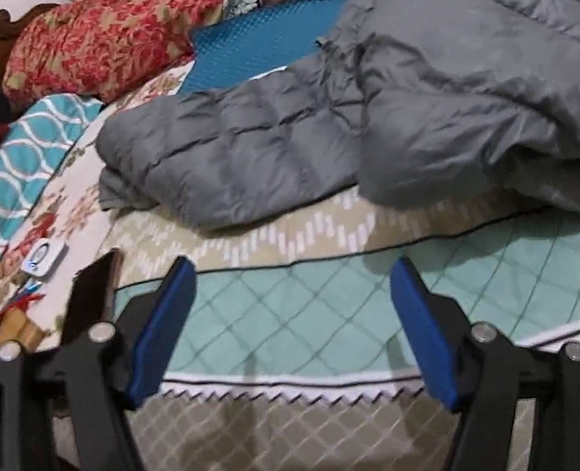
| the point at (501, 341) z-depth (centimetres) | 7.0 |
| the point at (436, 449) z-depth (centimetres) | 11.7 |
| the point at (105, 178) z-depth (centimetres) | 33.2 |
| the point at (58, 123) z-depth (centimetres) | 60.9 |
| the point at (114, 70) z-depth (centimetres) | 65.4 |
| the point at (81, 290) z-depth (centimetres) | 28.4 |
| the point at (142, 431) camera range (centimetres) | 17.2 |
